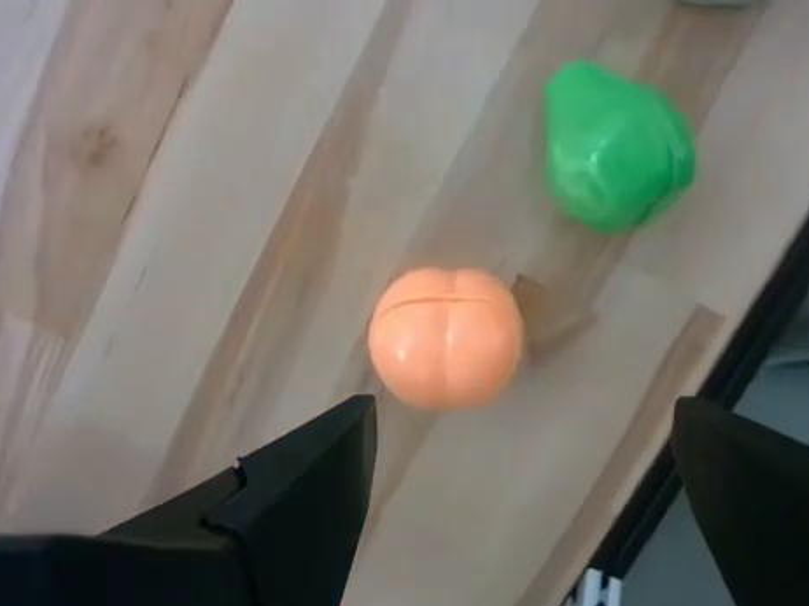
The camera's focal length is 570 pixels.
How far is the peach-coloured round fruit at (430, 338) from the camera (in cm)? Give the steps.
Physical span ≈ 5.3 cm
Endpoints: (368, 338), (520, 338)
Span in the image = 520 - 368 = 152 px
Distance = focal length × physical span / span in the image = 570 × 5.3 / 152 = 19.9 cm
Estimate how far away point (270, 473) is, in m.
0.072
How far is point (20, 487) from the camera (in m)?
0.225
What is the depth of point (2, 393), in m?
0.215
